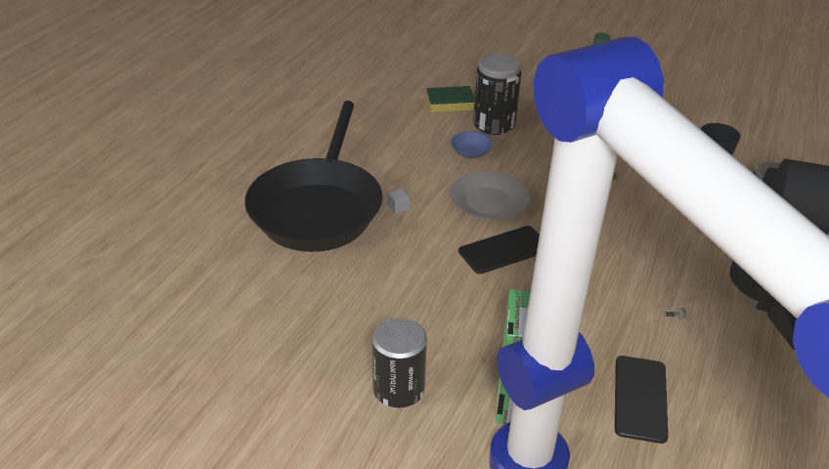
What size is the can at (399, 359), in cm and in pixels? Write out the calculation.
Real size ≈ 12.5 cm
Opposite edges: (399, 319), (399, 407)
Size in the image = 407 - 319 = 88 px
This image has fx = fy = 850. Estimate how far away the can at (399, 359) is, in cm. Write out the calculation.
Distance = focal length · real size / size in the image = 850 · 12.5 / 88 = 120.7 cm
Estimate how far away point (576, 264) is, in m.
0.855
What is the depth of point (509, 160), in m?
1.669
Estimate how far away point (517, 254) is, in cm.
143.7
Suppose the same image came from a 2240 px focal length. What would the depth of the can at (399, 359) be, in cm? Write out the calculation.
Distance = focal length · real size / size in the image = 2240 · 12.5 / 88 = 318.2 cm
